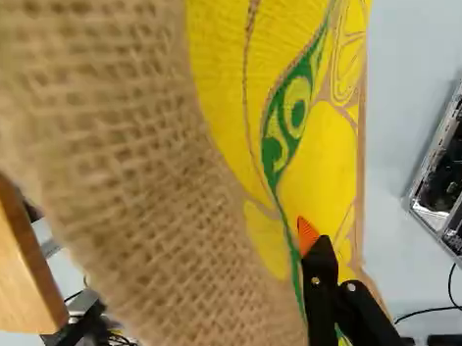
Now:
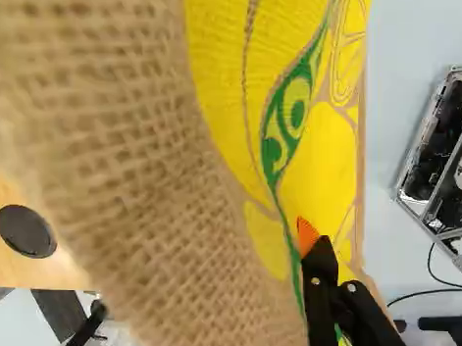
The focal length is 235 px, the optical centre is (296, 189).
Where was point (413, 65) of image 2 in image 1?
[431, 61]
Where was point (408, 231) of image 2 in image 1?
[423, 247]
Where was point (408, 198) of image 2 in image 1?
[422, 209]
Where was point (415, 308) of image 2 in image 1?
[424, 325]
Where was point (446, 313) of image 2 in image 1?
[457, 330]
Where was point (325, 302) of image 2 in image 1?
on the gripper
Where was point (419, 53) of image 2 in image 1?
[438, 48]
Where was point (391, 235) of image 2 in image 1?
[401, 248]
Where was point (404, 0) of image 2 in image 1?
out of view
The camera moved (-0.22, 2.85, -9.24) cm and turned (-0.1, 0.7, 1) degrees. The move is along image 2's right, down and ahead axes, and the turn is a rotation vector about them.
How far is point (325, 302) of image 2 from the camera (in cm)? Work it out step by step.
In image 1: it moves with the camera, so can't triangulate
Depth by eye ~ 11.8 cm
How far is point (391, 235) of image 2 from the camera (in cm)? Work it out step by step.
In image 1: (401, 248)
Lens distortion: small
Without the rotation = (401, 248) rotated by (0.1, -0.7, -1) degrees = (399, 245)
Disparity in y = 245 - 235 = 10 px
Pixels from centre = 245 - 189 = 56 px
Depth = (focal length * move down - pixels from centre * move ahead) / disparity = (235 * 2.85 - 56 * (-9.24)) / 10 = (669.75 - (-517.44)) / 10 = 1187.19 / 10 = 118.7 cm
